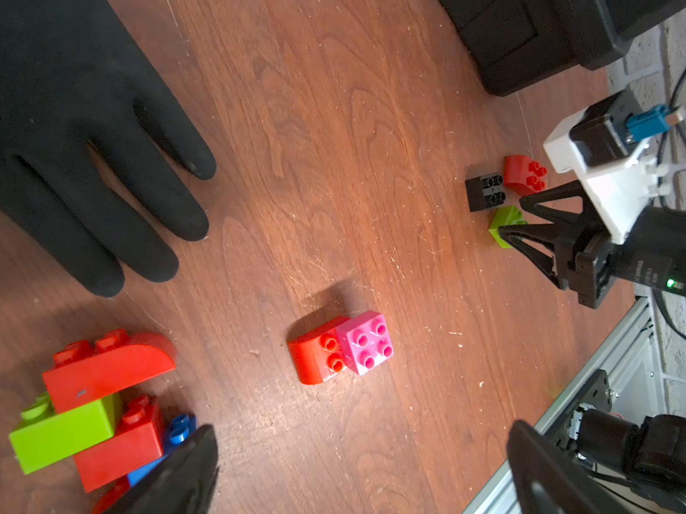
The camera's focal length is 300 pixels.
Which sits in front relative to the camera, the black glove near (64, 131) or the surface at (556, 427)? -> the black glove near (64, 131)
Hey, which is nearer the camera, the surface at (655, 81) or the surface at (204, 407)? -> the surface at (204, 407)
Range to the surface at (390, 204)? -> about 10.4 inches
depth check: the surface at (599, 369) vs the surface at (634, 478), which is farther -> the surface at (599, 369)
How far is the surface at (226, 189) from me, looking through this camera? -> about 8.1 inches
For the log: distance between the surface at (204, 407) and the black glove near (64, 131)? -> about 6.3 inches
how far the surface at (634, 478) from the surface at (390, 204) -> about 16.6 inches
